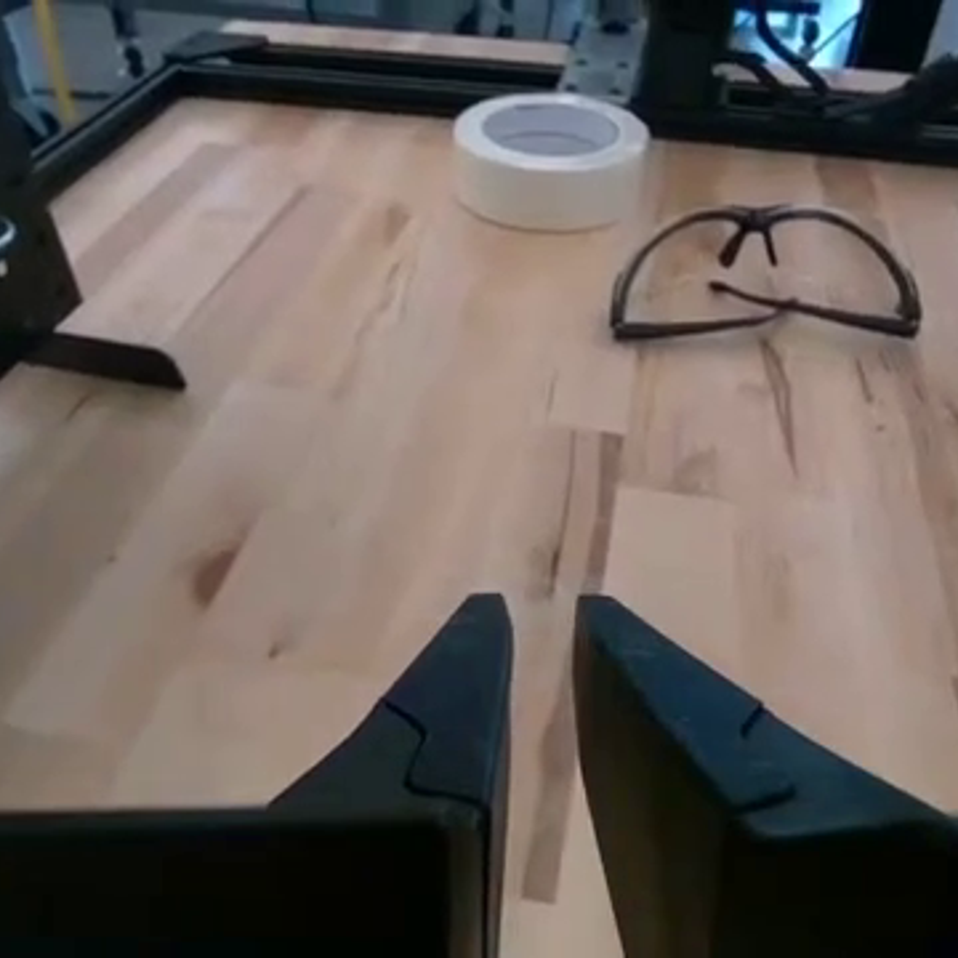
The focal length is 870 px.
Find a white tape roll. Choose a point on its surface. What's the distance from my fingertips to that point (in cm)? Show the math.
Where the fingertips would meet: at (566, 638), depth ~ 11.0 cm
White tape roll: at (546, 145), depth ~ 52.8 cm
Forward = object depth - fingertip depth = 52.8 - 11.0 = 41.8 cm
Right of the fingertips ~ 2.7 cm
Down from the fingertips ~ -22.9 cm
Distance = sqrt(forward**2 + right**2 + down**2) = sqrt(41.8**2 + 2.7**2 + (-22.9)**2) = 47.7 cm
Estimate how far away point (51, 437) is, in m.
0.360
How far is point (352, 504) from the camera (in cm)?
33.3
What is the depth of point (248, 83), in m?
0.635
